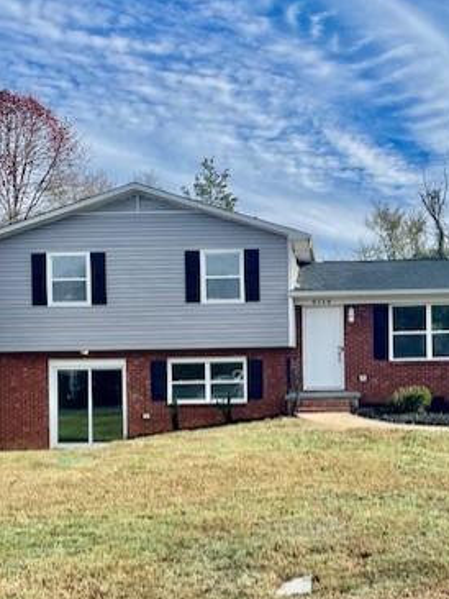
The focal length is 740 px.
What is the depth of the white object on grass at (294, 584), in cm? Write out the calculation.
Endpoints: (275, 592), (313, 583)
Physical span ≈ 24.0 cm
Span in pixels = √((313 − 275)² + (592 − 583)²) = 39 px
Depth = focal length × physical span / span in pixels = 740 × 24.0 / 39 = 455.4 cm
